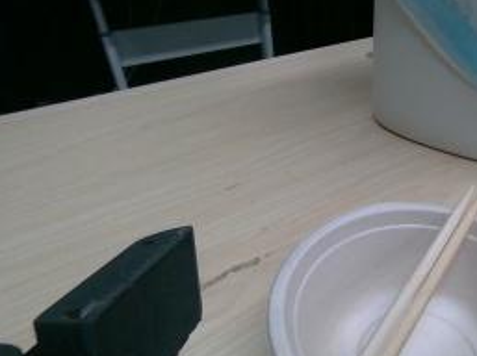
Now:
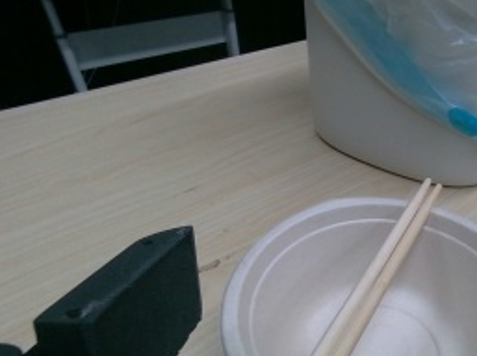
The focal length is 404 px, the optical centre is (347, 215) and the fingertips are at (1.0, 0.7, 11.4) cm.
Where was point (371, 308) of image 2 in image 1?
[417, 315]
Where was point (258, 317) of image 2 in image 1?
[302, 316]
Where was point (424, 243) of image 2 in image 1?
[466, 251]
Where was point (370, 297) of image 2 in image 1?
[416, 302]
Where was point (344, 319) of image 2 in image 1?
[391, 325]
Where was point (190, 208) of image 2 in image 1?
[229, 206]
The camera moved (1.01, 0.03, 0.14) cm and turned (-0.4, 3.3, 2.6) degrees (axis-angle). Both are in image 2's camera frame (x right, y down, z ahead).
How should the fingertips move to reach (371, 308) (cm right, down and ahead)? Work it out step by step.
Same point in image 1: (417, 315)
Lens distortion: small
Without the rotation = (417, 315) rotated by (0.4, -3.3, -2.6) degrees = (397, 308)
Shift in x = 397 - 371 = 26 px
Pixels from centre = 397 - 347 = 50 px
Depth = (focal length · move right - pixels from centre · move ahead) / shift = (404 · 1.01 - 50 · 0.14) / 26 = (408.04 - 7) / 26 = 401.04 / 26 = 15.4 cm
Right of the camera = (x - centre x) · depth / focal length = (371 - 347) · 15.4 / 404 = 0.9 cm
Down from the camera = (y - centre y) · depth / focal length = (308 - 215) · 15.4 / 404 = 3.5 cm
Offset = (right, down, depth) - fingertips = (0.9, 3.5, 15.4) - (1.0, 0.7, 11.4) = (-0.1, 2.8, 4.0) cm
Would closing now pinch that exact spot? no
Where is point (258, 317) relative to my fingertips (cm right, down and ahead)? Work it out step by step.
Same point in image 1: (302, 316)
Lens distortion: small
Without the rotation = (302, 316) rotated by (0.4, -3.3, -2.6) degrees = (283, 316)
Shift in x = 283 - 258 = 25 px
Pixels from centre = 283 - 347 = -64 px
Depth = (focal length · move right - pixels from centre · move ahead) / shift = (404 · 1.01 - (-64) · 0.14) / 25 = (408.04 - (-8.96)) / 25 = 417 / 25 = 16.7 cm
Right of the camera = (x - centre x) · depth / focal length = (258 - 347) · 16.7 / 404 = -3.7 cm
Down from the camera = (y - centre y) · depth / focal length = (317 - 215) · 16.7 / 404 = 4.2 cm
Offset = (right, down, depth) - fingertips = (-3.7, 4.2, 16.7) - (1.0, 0.7, 11.4) = (-4.7, 3.5, 5.3) cm
Would closing now pinch that exact spot? no
